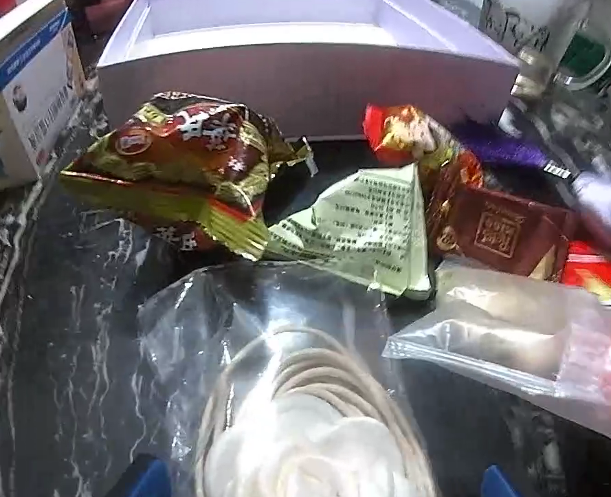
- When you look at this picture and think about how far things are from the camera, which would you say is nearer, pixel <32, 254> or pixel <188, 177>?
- Pixel <188, 177>.
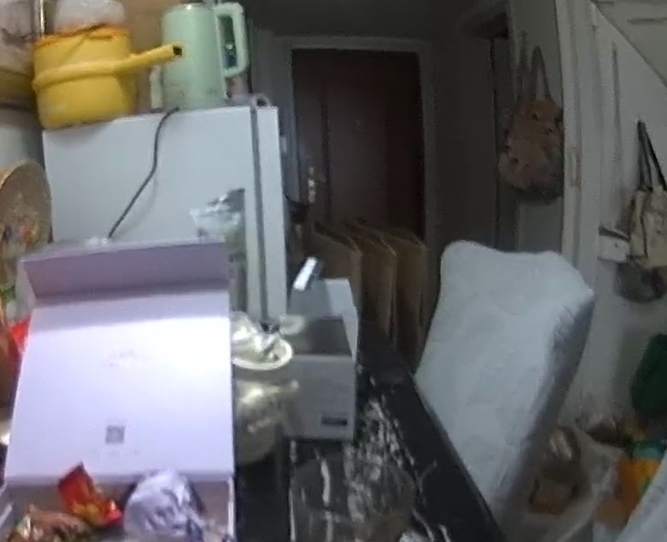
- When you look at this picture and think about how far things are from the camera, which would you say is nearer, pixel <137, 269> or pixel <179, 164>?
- Pixel <137, 269>.
